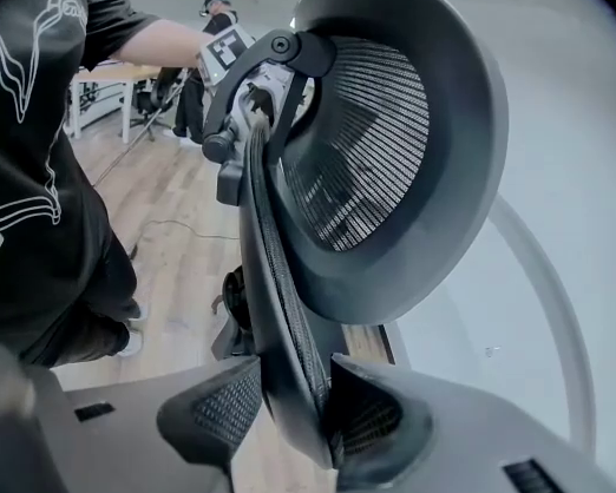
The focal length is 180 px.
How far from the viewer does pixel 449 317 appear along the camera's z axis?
0.988 m

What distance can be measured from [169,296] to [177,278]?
4.68 inches

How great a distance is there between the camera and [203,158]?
1690mm

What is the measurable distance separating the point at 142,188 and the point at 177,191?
0.296m

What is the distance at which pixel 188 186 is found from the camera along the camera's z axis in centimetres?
133.5

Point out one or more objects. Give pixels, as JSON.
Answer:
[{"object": "person", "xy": [40, 176]}]

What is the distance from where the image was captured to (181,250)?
985 millimetres

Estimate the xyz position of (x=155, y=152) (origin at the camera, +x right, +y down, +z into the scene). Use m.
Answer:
(-1.521, -0.999, 1.367)

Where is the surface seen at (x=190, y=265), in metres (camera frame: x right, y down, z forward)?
(-0.720, 0.108, 0.962)

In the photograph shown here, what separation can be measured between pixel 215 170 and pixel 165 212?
810mm

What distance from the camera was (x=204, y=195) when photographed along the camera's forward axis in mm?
1381

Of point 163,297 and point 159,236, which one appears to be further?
point 159,236

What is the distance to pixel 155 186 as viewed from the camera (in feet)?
3.760

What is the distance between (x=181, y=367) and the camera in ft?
2.028

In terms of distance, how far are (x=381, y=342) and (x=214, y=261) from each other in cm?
158.9

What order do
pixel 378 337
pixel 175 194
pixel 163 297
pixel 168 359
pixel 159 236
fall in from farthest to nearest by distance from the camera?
pixel 378 337 → pixel 175 194 → pixel 159 236 → pixel 163 297 → pixel 168 359

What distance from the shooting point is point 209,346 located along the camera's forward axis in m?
0.754

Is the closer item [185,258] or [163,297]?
[163,297]
